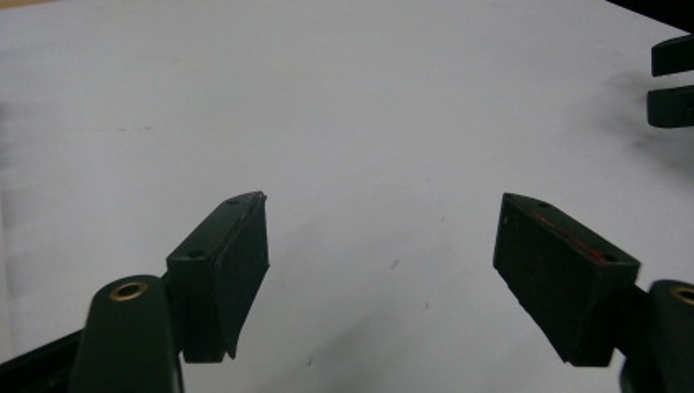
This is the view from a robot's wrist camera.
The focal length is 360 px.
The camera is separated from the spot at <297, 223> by 0.166 metres.
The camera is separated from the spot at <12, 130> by 0.188 metres.
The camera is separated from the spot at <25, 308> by 0.133 metres.
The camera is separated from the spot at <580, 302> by 0.071 metres.
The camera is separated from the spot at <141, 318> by 0.058 metres.
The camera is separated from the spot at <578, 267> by 0.071 metres.
